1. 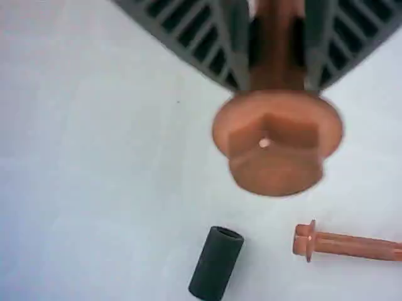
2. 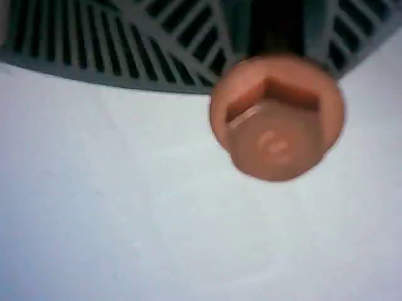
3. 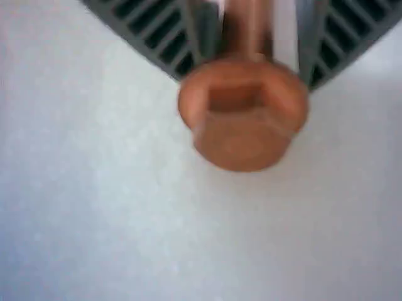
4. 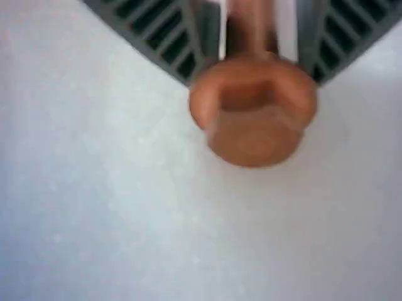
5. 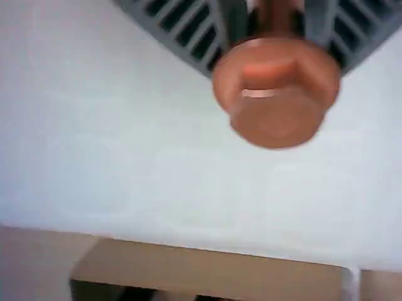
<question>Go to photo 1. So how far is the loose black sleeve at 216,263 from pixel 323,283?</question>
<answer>~5.4in</answer>
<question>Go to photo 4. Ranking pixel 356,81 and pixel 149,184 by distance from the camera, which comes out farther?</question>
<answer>pixel 149,184</answer>
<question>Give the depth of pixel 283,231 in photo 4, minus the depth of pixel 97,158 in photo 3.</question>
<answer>1.0in</answer>
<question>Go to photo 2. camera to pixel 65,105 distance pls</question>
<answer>~9.8in</answer>
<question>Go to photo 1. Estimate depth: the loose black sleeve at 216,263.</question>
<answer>~10.7in</answer>
